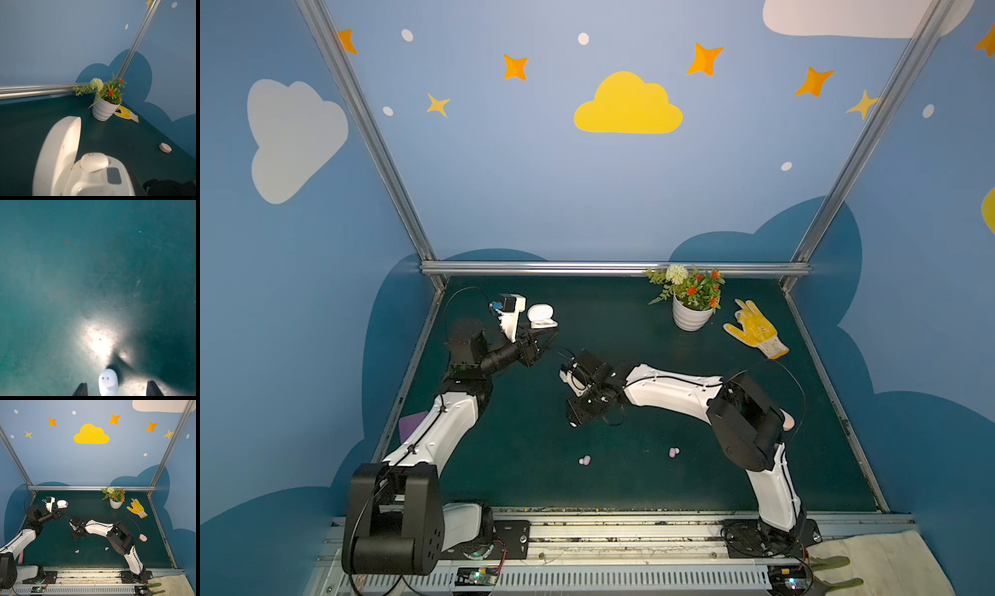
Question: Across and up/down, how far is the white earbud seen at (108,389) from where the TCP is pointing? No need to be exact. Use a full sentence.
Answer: The planar move that aligns the end effector with the white earbud seen at (108,389) is 3 mm left and 12 mm down.

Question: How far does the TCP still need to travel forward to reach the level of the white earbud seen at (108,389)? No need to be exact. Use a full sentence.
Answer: The gripper's remaining advance to be level with the white earbud seen at (108,389) is 7 mm.

